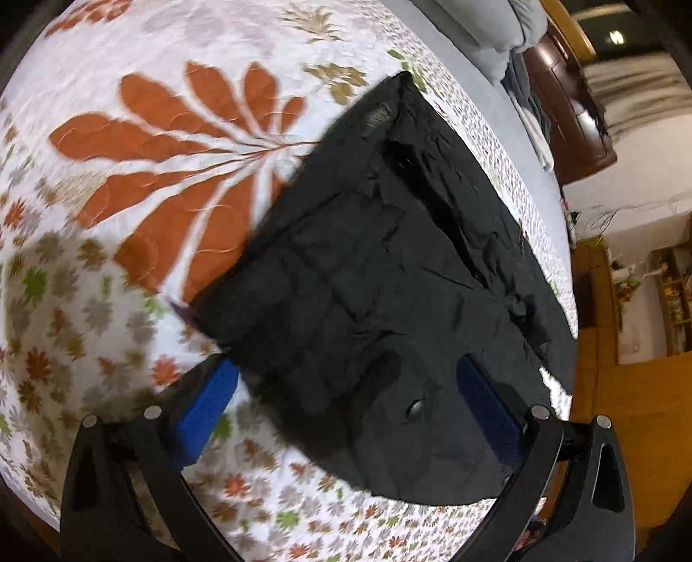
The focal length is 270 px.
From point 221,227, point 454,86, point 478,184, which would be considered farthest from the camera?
point 454,86

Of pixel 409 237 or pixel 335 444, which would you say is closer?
pixel 335 444

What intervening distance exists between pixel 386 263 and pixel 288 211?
2.51 inches

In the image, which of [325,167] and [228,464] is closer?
[228,464]

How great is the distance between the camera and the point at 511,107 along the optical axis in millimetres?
803

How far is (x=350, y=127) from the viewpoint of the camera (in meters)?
0.173

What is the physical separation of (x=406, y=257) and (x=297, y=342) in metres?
0.091

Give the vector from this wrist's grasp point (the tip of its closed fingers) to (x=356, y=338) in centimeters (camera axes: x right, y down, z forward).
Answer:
(0.4, -0.7, 0.4)

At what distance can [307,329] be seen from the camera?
0.391 feet

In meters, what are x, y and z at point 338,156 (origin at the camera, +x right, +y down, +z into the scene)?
(-0.006, -0.082, 0.156)

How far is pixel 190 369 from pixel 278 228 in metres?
0.077

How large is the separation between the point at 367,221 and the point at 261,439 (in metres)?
0.127

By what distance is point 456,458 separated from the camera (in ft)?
0.543

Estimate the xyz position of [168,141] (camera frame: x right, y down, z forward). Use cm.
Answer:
(-8.5, -6.8, 9.1)

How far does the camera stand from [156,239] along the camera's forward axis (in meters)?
0.088

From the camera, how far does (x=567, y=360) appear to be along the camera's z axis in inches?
20.13

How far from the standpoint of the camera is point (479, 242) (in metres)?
0.253

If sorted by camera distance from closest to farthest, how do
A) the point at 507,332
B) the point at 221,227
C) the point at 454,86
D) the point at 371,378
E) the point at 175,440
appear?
the point at 175,440, the point at 221,227, the point at 371,378, the point at 507,332, the point at 454,86

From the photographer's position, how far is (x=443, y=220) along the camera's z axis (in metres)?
0.229

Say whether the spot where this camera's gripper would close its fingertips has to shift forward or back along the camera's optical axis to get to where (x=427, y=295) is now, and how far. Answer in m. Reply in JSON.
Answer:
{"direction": "forward", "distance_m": 0.045}

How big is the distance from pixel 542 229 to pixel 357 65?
2.190ft

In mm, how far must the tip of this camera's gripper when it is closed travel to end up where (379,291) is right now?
41

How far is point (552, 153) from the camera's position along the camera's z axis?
1.239 m

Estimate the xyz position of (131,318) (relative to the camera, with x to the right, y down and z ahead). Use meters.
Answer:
(-0.082, 0.013, 0.076)

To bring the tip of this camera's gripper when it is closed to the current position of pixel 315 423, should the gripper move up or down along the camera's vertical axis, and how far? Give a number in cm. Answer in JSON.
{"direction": "down", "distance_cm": 3.2}

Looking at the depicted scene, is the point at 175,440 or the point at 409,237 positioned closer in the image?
the point at 175,440

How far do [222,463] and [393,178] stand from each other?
214 millimetres
